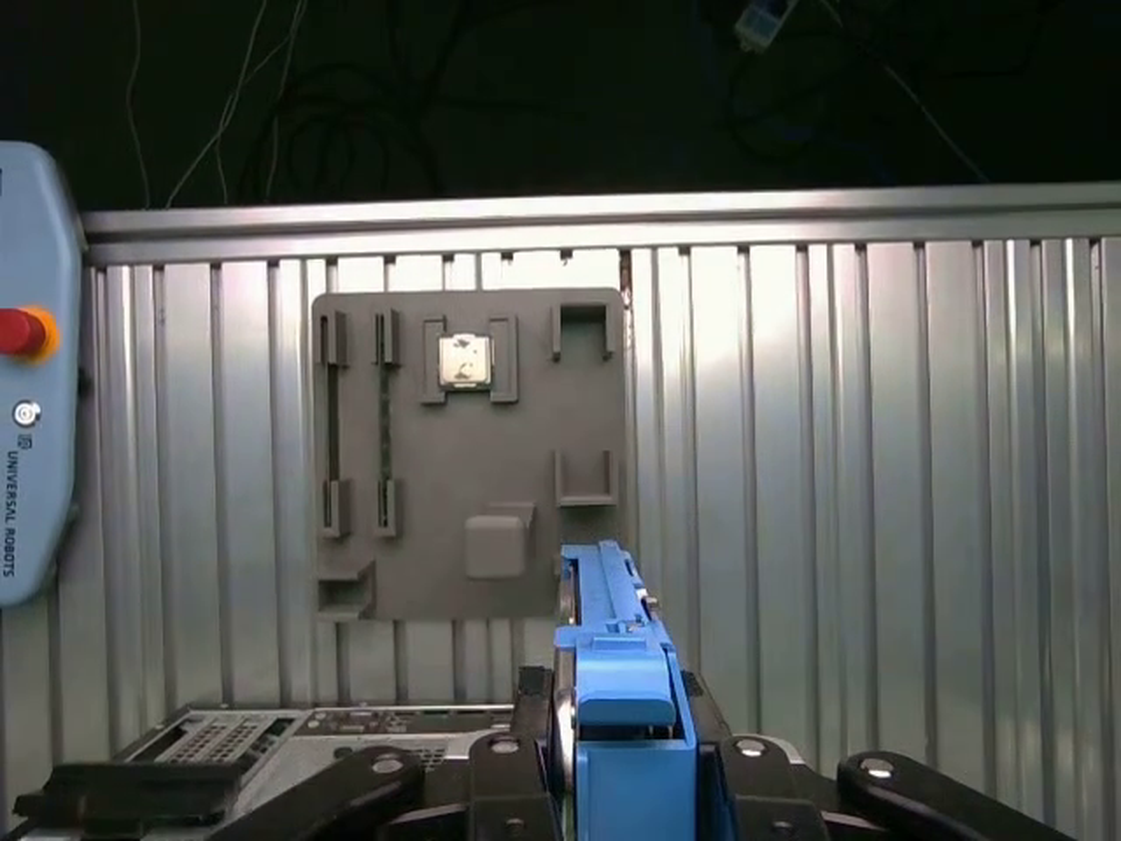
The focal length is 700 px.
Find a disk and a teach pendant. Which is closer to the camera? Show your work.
Disk: at (619, 692), depth ≈ 12.0 cm
Teach pendant: at (28, 384), depth ≈ 43.5 cm
Comparison: 12.0 < 43.5
Closer to the camera: disk
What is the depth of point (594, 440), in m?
0.461
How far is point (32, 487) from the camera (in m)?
0.435
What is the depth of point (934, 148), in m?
1.316
